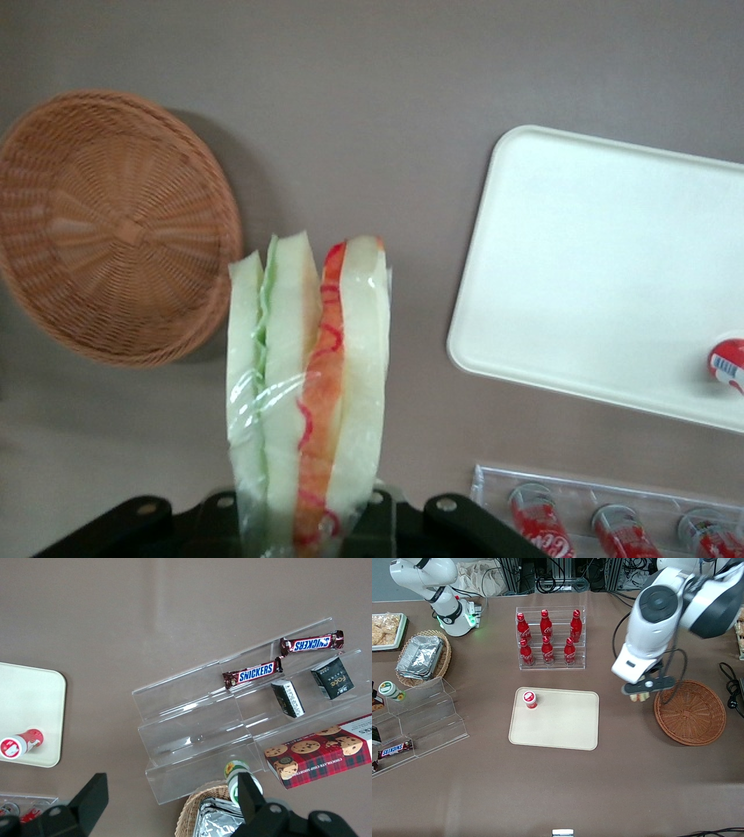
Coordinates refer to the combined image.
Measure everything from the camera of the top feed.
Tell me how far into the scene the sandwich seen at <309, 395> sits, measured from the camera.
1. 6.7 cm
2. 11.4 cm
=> 2
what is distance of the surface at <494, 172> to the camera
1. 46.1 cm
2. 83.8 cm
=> 1
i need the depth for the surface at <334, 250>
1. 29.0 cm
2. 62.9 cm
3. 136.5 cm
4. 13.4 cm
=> 4
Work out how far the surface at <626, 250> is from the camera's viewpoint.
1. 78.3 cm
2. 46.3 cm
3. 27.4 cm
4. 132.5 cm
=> 2
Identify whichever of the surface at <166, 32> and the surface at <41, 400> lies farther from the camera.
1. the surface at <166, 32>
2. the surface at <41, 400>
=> 2
